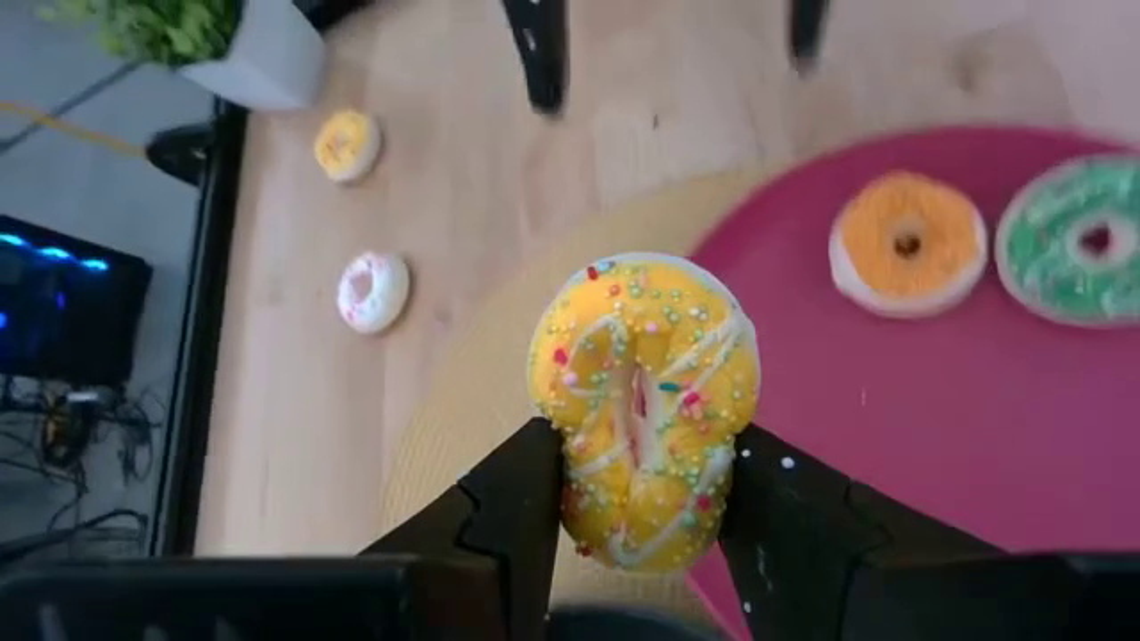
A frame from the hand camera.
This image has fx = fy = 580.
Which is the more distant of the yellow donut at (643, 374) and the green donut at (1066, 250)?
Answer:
the green donut
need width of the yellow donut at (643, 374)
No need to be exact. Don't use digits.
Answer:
three centimetres
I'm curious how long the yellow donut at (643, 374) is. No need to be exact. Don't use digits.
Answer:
five centimetres
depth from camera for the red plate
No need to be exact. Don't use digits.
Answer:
nineteen centimetres
